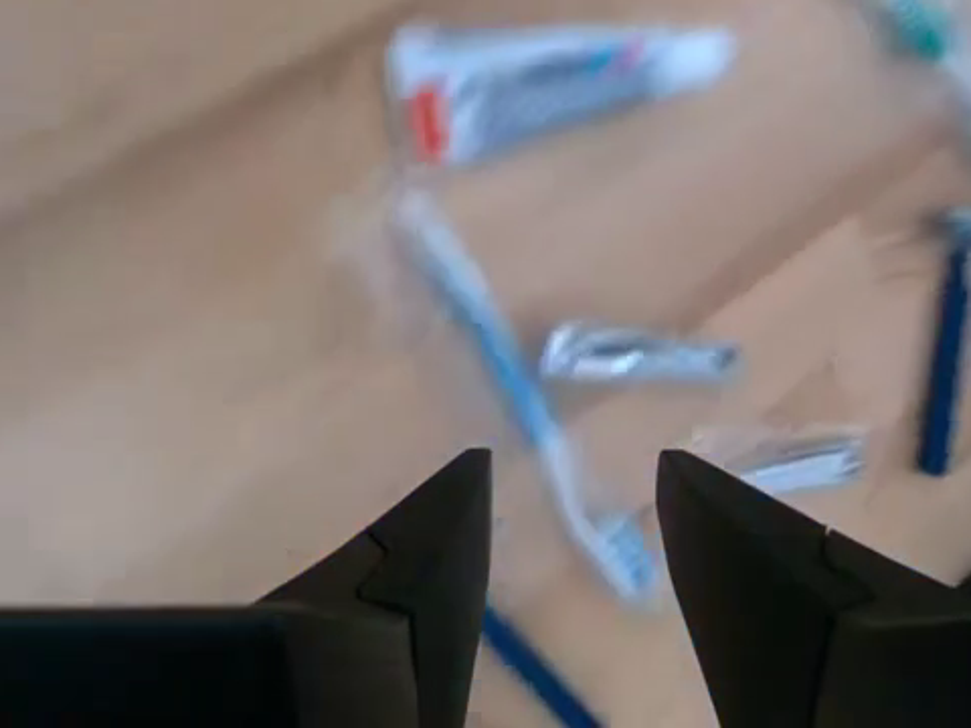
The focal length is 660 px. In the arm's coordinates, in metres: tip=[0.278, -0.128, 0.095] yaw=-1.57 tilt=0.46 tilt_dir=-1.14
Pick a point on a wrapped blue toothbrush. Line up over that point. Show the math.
Wrapped blue toothbrush: pixel (510, 385)
Spot straight below the gripper: (416, 381)
Gap right in the image ≈ 0.031 m
Gap up in the image ≈ -0.003 m
Image right, in the arm's axes = (cos(yaw), sin(yaw)) = (cos(-1.57), sin(-1.57)) = (0.001, -1.000)
Image up, in the arm's axes = (-sin(yaw), cos(yaw)) = (1.000, 0.001)
Move = gap right × image right + gap up × image up = 0.031 × (0.001, -1.000) + (-0.003) × (1.000, 0.001) = (-0.003, -0.031) m
Target = tip + move = (0.278, -0.128) + (-0.003, -0.031) = (0.275, -0.159) m
Distance to move = √((-0.003)² + (-0.031)²) = 0.031 m
Lined up before the move (within 0.02 m)? 0.031 ≥ 0.02, so no
